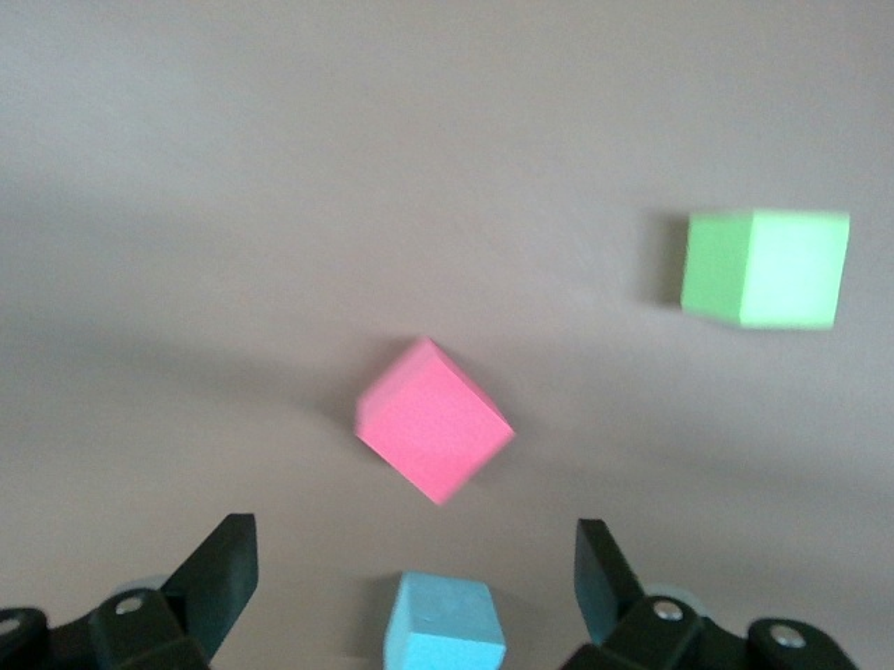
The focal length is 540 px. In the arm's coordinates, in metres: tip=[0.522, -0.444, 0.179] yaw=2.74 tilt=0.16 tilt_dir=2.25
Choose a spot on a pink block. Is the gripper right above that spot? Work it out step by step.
Pink block: pixel (426, 418)
Going straight down, the gripper lands at: (398, 421)
Gap right in the image ≈ 0.015 m
Gap up in the image ≈ 0.001 m
Image right, in the arm's axes = (cos(yaw), sin(yaw)) = (cos(2.74), sin(2.74)) = (-0.920, 0.391)
Image up, in the arm's axes = (-sin(yaw), cos(yaw)) = (-0.391, -0.920)
Move = gap right * image right + gap up * image up = 0.015 * (-0.920, 0.391) + 0.001 * (-0.391, -0.920) = (-0.014, 0.005) m
Target = tip + move = (0.522, -0.444) + (-0.014, 0.005) = (0.508, -0.439) m
Length of the move = sqrt((-0.014)^2 + 0.005^2) = 0.015 m
Lined up (within 0.02 m)? 0.015 < 0.02, so yes
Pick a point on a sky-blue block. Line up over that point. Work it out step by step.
Sky-blue block: pixel (444, 624)
Going straight down, the gripper lands at: (398, 421)
Gap right in the image ≈ 0.023 m
Gap up in the image ≈ -0.135 m
Image right, in the arm's axes = (cos(yaw), sin(yaw)) = (cos(2.74), sin(2.74)) = (-0.920, 0.391)
Image up, in the arm's axes = (-sin(yaw), cos(yaw)) = (-0.391, -0.920)
Move = gap right * image right + gap up * image up = 0.023 * (-0.920, 0.391) + (-0.135) * (-0.391, -0.920) = (0.032, 0.133) m
Target = tip + move = (0.522, -0.444) + (0.032, 0.133) = (0.554, -0.311) m
Length of the move = sqrt(0.032^2 + 0.133^2) = 0.137 m
Already lined up (within 0.02 m)? 0.137 >= 0.02, so no
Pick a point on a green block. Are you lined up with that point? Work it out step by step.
Green block: pixel (764, 268)
Going straight down, the gripper lands at: (398, 421)
Gap right in the image ≈ 0.205 m
Gap up in the image ≈ 0.075 m
Image right, in the arm's axes = (cos(yaw), sin(yaw)) = (cos(2.74), sin(2.74)) = (-0.920, 0.391)
Image up, in the arm's axes = (-sin(yaw), cos(yaw)) = (-0.391, -0.920)
Move = gap right * image right + gap up * image up = 0.205 * (-0.920, 0.391) + 0.075 * (-0.391, -0.920) = (-0.218, 0.011) m
Target = tip + move = (0.522, -0.444) + (-0.218, 0.011) = (0.304, -0.433) m
Length of the move = sqrt((-0.218)^2 + 0.011^2) = 0.218 m
Lined up (within 0.02 m)? 0.218 >= 0.02, so no
